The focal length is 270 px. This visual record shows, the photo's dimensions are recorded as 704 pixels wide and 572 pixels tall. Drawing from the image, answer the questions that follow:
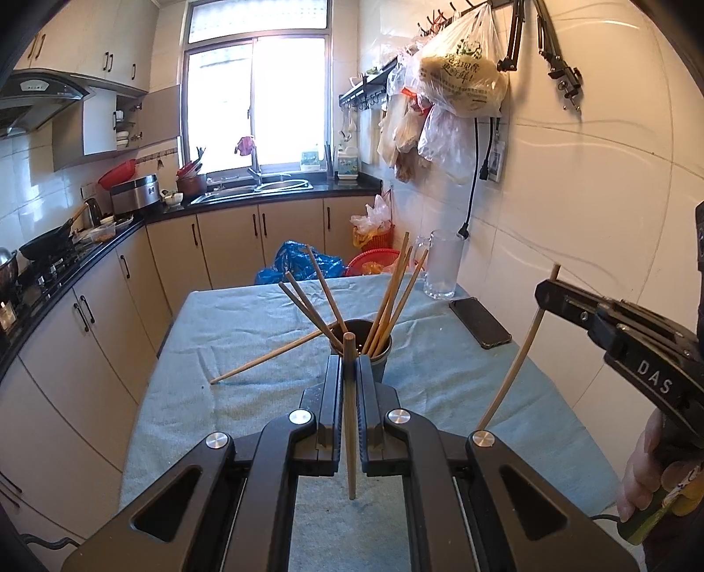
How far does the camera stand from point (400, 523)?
0.709 feet

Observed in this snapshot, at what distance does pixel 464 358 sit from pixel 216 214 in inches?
55.78

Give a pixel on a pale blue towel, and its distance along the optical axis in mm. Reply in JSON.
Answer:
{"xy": [440, 379], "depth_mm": 414}

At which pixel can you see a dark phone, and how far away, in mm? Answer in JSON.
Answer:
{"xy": [480, 322], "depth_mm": 533}

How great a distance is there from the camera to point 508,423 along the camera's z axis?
32.4 cm

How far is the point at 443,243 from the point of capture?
1.851 ft

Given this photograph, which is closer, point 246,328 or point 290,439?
point 290,439

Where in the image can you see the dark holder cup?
[363, 348]

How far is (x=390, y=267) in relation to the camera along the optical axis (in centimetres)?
109.4

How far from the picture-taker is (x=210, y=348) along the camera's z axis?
0.457m

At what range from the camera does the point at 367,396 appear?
9.0 cm

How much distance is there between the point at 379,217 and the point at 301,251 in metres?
0.478

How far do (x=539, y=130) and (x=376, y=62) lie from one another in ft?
2.561

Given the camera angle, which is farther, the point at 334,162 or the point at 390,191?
the point at 334,162

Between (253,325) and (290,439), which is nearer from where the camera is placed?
(290,439)

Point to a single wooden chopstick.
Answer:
(350, 423)

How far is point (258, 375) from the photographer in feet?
1.353

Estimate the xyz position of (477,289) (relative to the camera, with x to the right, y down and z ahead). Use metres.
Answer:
(0.405, -0.013, 0.794)

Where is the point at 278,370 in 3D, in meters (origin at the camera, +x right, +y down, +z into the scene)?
(-0.117, 0.128, 0.425)

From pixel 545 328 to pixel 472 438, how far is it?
63.6 centimetres

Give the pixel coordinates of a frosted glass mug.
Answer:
(442, 264)

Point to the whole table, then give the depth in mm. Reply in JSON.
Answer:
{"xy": [247, 317], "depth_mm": 549}

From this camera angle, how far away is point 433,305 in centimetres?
60.3
